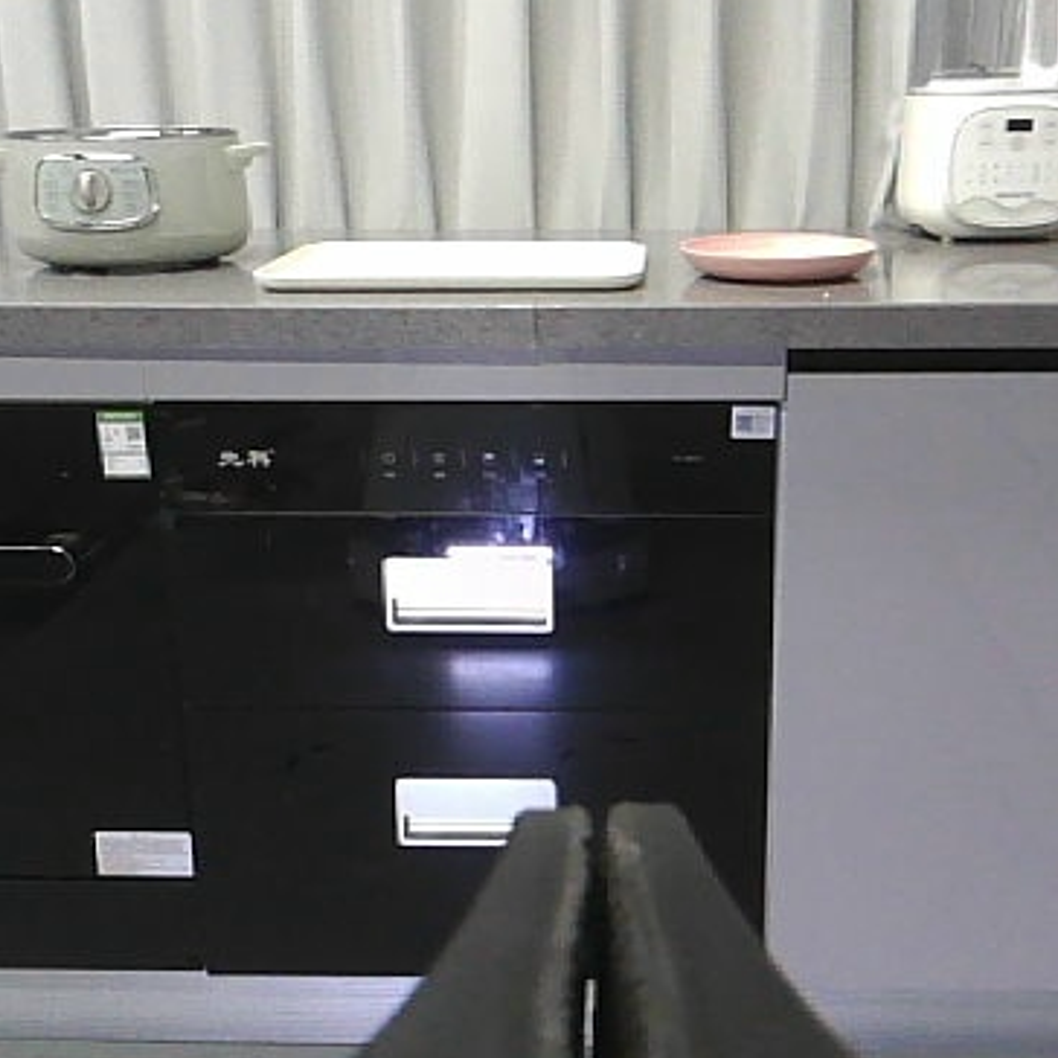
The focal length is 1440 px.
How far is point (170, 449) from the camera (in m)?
1.352
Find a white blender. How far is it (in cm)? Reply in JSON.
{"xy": [992, 117], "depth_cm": 161.5}
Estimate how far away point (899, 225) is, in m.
1.838
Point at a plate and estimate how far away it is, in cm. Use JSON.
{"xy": [812, 257], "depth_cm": 136.0}
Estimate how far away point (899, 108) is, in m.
1.805
